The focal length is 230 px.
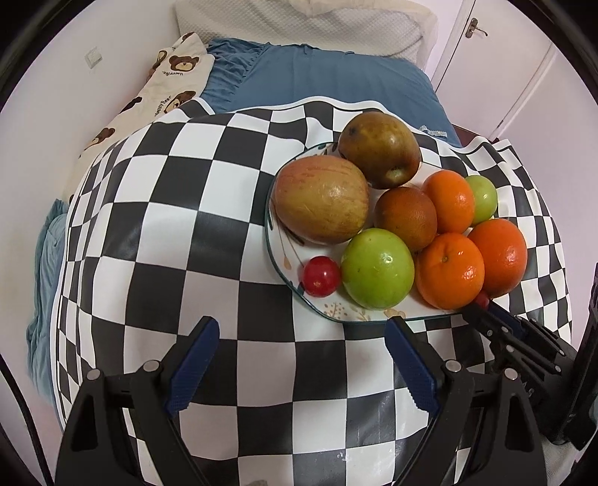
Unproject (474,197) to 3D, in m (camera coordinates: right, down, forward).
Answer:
(0.174, -0.056, 0.176)

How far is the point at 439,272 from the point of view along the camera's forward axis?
0.492 ft

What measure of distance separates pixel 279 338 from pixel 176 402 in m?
0.09

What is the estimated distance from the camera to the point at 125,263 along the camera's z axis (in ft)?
0.40

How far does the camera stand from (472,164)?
0.25 meters

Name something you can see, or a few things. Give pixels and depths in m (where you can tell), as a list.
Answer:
- bear-print fabric (164, 86): 0.664 m
- white pillow (299, 26)
- checkered cloth (168, 243): 0.137 m

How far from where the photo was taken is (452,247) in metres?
0.15

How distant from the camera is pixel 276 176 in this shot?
17.0 cm

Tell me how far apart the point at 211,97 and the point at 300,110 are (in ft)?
2.61

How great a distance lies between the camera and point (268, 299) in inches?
6.17

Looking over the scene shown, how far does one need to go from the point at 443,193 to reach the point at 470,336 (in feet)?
0.47

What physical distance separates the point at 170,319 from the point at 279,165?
140mm

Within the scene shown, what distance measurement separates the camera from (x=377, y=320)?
0.16m

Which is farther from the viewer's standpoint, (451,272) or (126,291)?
(451,272)

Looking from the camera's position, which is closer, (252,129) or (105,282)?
(105,282)

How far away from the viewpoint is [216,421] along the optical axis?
108 mm

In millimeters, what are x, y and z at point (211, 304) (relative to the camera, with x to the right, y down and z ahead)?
(-58, 33, 138)

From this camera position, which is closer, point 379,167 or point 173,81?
point 379,167
